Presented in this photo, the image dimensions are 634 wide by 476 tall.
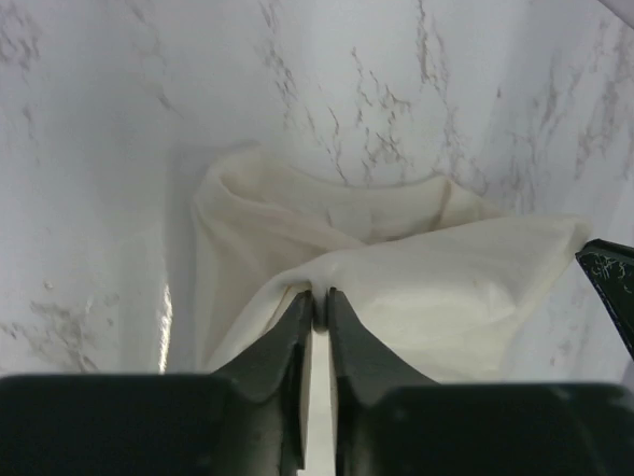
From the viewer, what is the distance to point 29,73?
0.503ft

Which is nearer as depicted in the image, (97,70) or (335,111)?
(97,70)

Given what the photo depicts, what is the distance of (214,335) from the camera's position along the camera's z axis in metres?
0.219

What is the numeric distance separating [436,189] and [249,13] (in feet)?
0.532

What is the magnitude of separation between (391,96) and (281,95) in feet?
0.235

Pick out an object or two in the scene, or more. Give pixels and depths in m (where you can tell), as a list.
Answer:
- cloth (320, 305)
- shirt (447, 298): 0.224 m

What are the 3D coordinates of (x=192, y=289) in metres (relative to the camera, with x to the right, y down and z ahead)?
(-0.063, 0.026, 0.212)

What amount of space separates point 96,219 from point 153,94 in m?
0.058

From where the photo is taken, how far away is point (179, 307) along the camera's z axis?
0.211 meters

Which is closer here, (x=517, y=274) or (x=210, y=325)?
(x=210, y=325)

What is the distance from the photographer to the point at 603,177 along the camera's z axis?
421mm

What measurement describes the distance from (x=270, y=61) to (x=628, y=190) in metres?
0.454

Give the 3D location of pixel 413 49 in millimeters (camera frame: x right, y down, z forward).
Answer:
(56, -109, 244)

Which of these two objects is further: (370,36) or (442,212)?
(442,212)

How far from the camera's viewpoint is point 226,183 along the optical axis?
0.653 ft

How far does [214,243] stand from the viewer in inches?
8.09

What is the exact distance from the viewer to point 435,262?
226 millimetres

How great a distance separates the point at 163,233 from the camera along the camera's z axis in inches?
7.70
